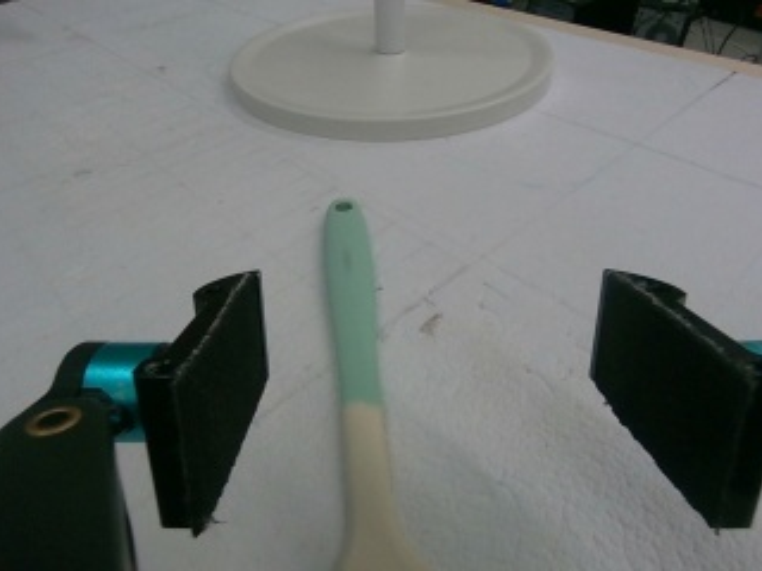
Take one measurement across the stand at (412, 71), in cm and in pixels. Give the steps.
Physical span ≈ 19.4 cm
Opposite edges: (229, 71), (551, 71)
Span in pixels = 551 − 229 = 322 px
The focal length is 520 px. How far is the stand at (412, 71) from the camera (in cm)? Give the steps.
Depth = focal length × physical span / span in pixels = 520 × 19.4 / 322 = 31.3 cm
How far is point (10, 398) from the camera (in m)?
0.157
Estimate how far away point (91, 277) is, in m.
0.197
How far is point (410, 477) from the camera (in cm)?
13.3
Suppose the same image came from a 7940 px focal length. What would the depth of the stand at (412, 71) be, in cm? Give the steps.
Depth = focal length × physical span / span in pixels = 7940 × 19.4 / 322 = 478.4 cm
